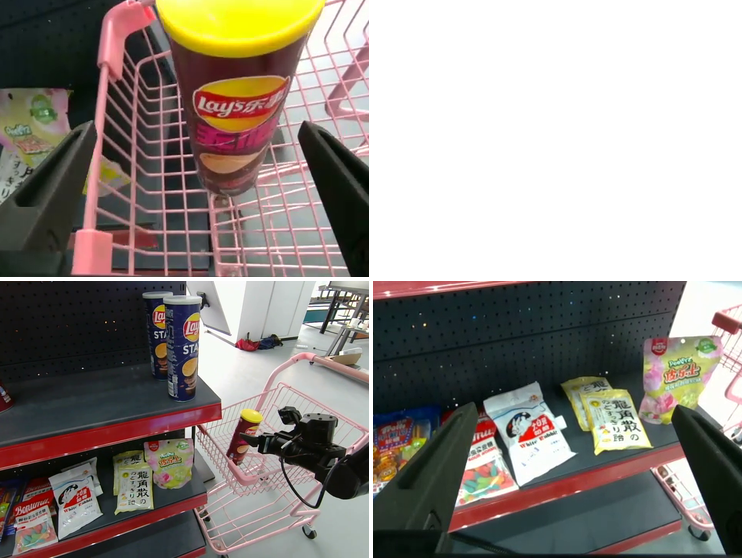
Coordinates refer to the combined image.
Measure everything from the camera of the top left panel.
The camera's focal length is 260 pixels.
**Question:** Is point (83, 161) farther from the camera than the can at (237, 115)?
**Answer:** no

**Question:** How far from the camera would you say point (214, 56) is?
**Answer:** ~11.1 cm

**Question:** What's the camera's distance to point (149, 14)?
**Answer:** ~27.7 cm

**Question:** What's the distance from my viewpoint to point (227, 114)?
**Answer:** ~14.7 cm

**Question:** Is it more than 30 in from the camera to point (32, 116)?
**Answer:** no

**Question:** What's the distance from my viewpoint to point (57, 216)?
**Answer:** ~8.2 cm

